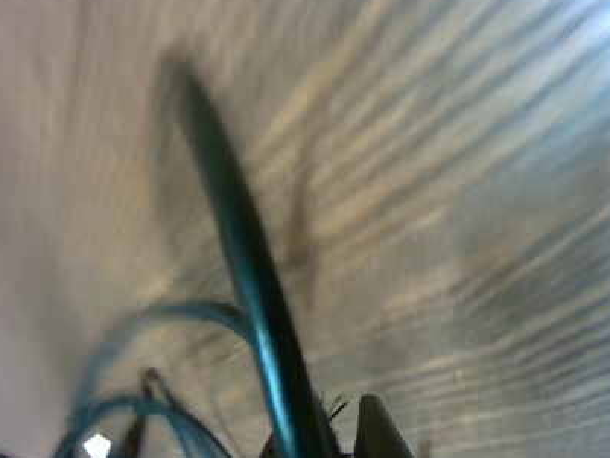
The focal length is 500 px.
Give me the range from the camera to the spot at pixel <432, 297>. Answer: Roughly 14.4 centimetres
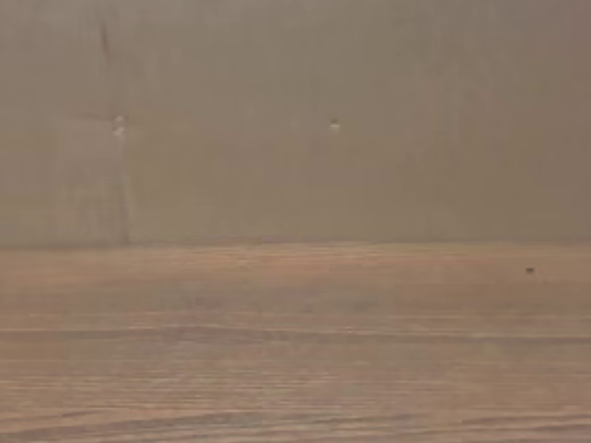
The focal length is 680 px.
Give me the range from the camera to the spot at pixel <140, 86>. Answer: Roughly 59.4 centimetres
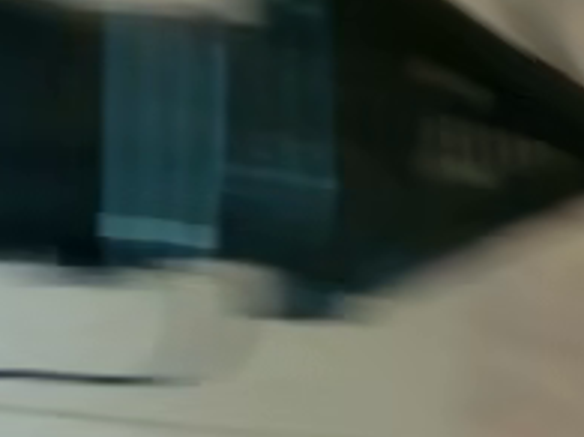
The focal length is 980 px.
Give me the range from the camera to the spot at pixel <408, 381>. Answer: Roughly 84.9 centimetres
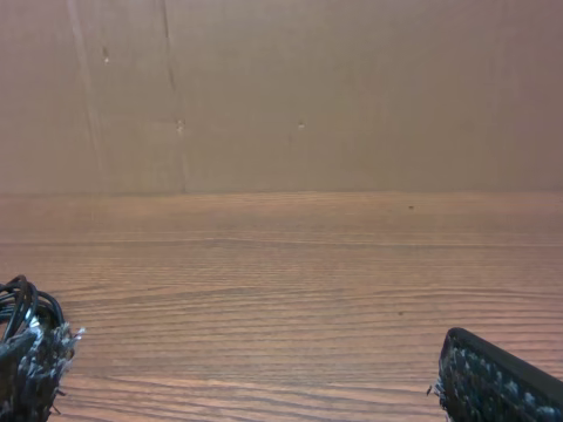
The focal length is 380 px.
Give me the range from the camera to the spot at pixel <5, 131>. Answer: Roughly 60.3 centimetres
